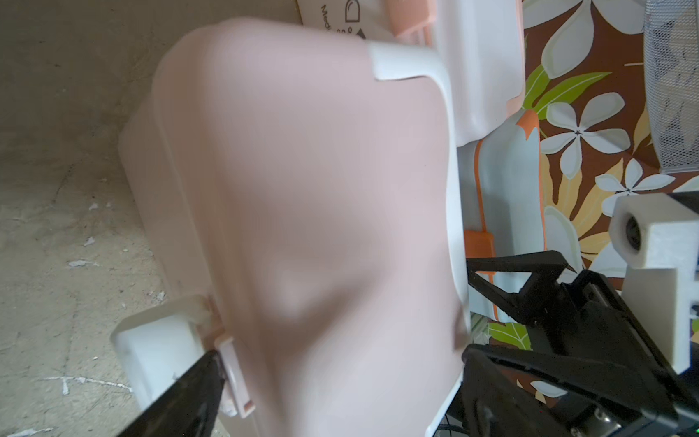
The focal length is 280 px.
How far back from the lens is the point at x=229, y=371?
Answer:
9.0 cm
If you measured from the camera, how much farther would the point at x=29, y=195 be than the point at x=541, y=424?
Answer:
8.0 cm
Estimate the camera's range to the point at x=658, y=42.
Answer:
45.4 cm
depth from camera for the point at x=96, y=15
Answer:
16.2 cm
